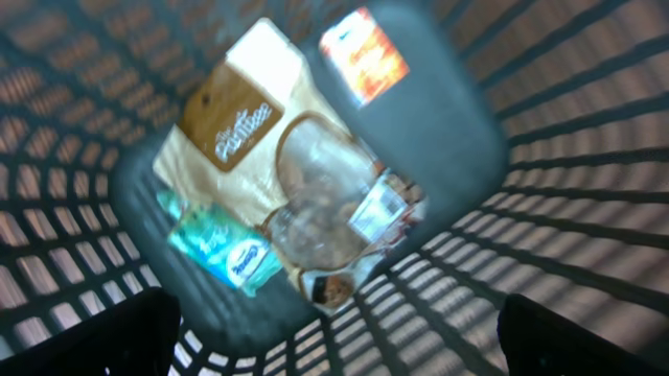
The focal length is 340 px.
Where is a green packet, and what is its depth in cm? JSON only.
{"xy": [226, 247], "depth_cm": 27.8}
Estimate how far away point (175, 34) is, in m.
0.23
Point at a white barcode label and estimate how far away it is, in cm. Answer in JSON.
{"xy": [382, 208], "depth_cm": 30.4}
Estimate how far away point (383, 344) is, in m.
0.23
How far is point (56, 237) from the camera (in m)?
0.23
